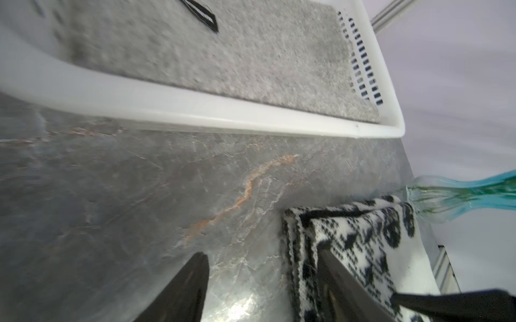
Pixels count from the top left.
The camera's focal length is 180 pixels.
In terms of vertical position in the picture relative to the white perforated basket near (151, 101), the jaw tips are further down.
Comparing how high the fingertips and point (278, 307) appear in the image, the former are higher.
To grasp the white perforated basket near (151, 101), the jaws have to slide left.
